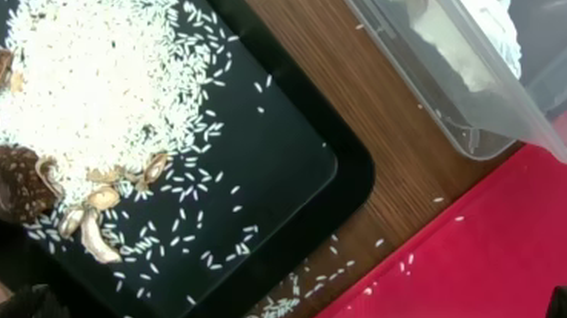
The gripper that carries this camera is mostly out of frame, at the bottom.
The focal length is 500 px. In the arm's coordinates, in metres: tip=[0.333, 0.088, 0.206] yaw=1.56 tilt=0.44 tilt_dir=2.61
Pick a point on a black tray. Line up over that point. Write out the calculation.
Black tray: at (286, 152)
Where the gripper would land: (222, 164)
Gap right in the picture ≈ 0.040 m
Gap up in the picture ≈ 0.006 m
Picture right, in the arm's axes = (cos(yaw), sin(yaw)) = (cos(1.56), sin(1.56)) = (0.011, 1.000)
Picture up, in the arm's axes = (-sin(yaw), cos(yaw)) = (-1.000, 0.011)
Move = gap right × picture right + gap up × picture up = 0.040 × (0.011, 1.000) + 0.006 × (-1.000, 0.011) = (-0.006, 0.040) m
Goal = tip + move = (0.333, 0.088) + (-0.006, 0.040) = (0.327, 0.128) m
Length of the move = √((-0.006)² + 0.040²) = 0.040 m
Lined up to begin with (within 0.02 m)? 0.040 ≥ 0.02, so no
